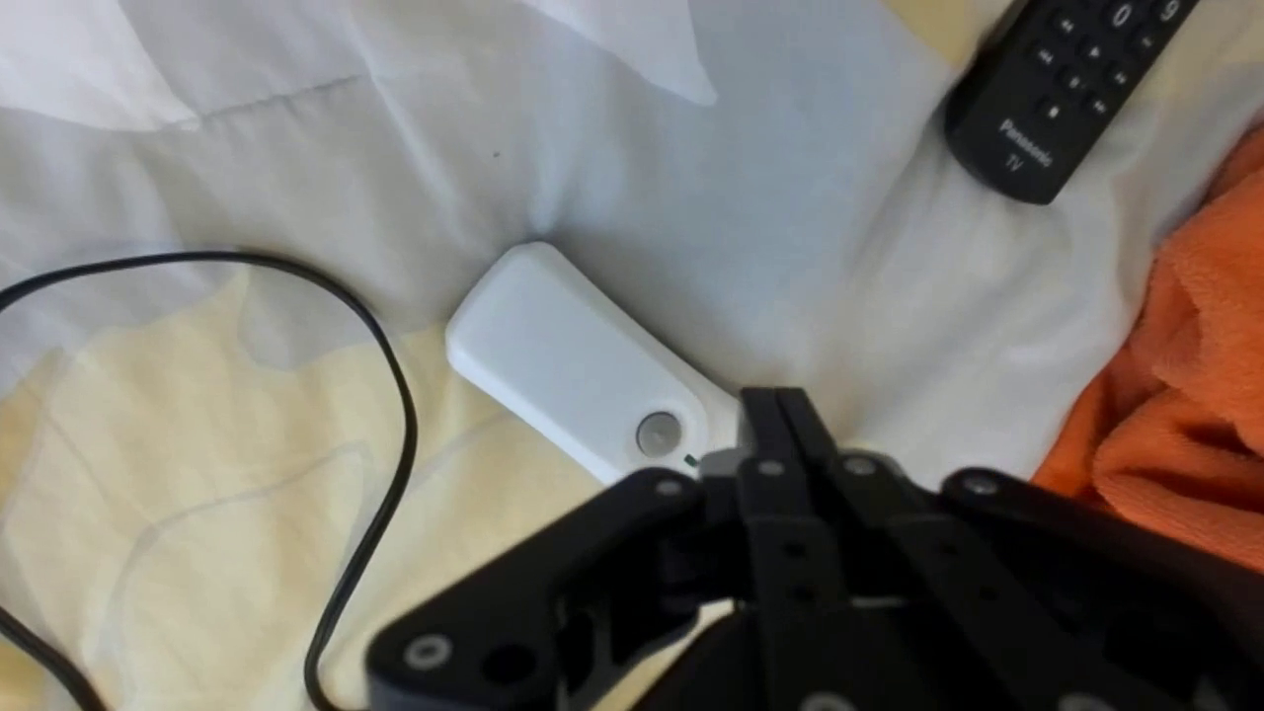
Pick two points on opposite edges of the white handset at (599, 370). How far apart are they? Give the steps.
Physical size ~ 4.4 cm
Edges: (545, 436), (638, 324)
Size in the image = sqrt((638 - 545)**2 + (436 - 324)**2) = 146 px
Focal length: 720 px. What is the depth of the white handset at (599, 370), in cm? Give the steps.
Distance = focal length * physical size / size in the image = 720 * 4.4 / 146 = 21.7 cm
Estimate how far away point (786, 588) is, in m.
0.089
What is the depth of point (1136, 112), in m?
0.243
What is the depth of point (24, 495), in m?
0.212
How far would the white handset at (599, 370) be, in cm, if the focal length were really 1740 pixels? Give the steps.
Distance = focal length * physical size / size in the image = 1740 * 4.4 / 146 = 52.4 cm
